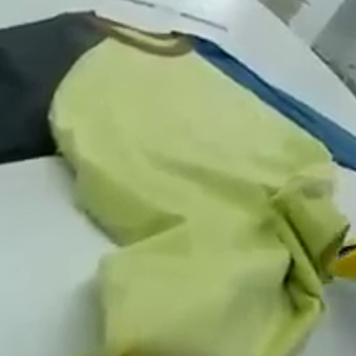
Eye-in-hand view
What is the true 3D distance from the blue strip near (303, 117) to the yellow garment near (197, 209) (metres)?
Approximately 0.327 m.

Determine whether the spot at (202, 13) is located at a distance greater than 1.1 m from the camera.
nope

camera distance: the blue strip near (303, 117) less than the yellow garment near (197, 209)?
nope

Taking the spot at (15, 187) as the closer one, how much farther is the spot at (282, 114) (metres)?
0.274 m.

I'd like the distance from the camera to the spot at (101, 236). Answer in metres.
Estimated at 0.204 m.

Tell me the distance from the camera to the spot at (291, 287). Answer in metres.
Close to 0.247 m.

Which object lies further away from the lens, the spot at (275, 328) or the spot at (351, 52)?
The spot at (351, 52) sits farther back.

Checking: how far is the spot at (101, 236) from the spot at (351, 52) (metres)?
Somewhere around 5.469 m.

